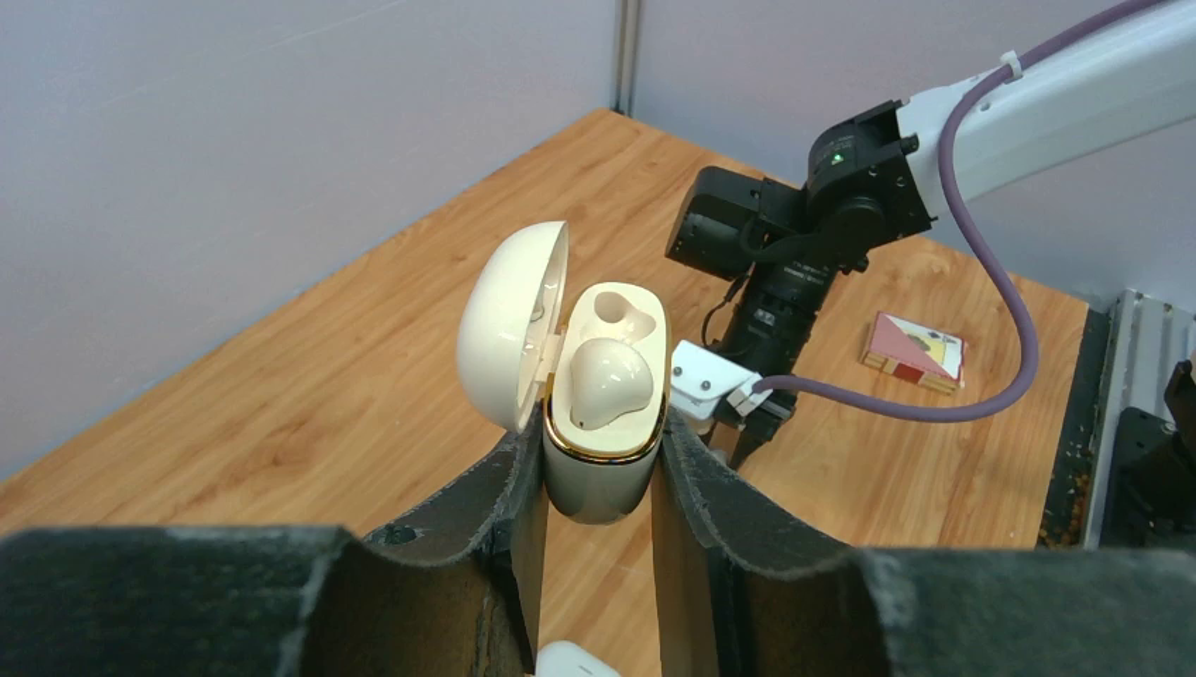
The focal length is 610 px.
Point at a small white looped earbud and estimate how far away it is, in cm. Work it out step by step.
Location: (612, 374)
Endpoints: (611, 339), (611, 421)
Span in pixels = 421 − 339 = 82 px
Actual span ≈ 1.5 cm
Distance from the camera = focal length × actual span ÷ span in pixels = 610 × 1.5 ÷ 82 = 11.2 cm
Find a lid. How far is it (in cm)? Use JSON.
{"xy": [512, 309], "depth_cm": 10.3}
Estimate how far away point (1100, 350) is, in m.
0.67
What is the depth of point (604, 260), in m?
0.71
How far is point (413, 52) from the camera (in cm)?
62.6
